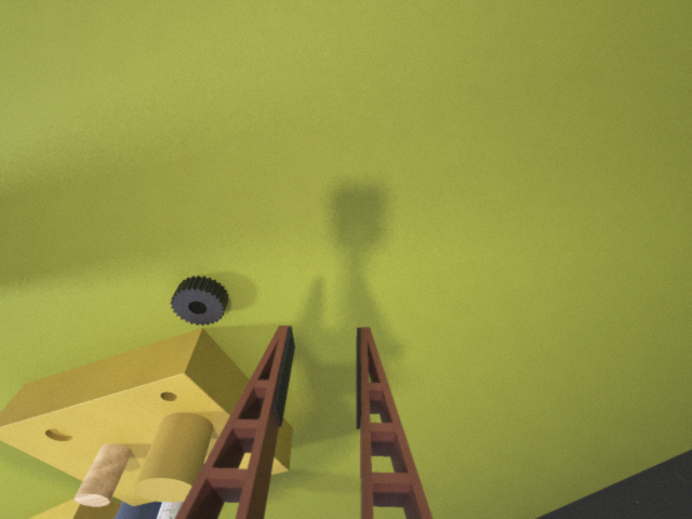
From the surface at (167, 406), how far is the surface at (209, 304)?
9.3 centimeters
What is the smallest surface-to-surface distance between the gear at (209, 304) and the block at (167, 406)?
1.8 centimeters
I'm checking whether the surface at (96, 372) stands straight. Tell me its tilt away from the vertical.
0°
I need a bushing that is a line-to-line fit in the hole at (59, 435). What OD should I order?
2.0 centimeters
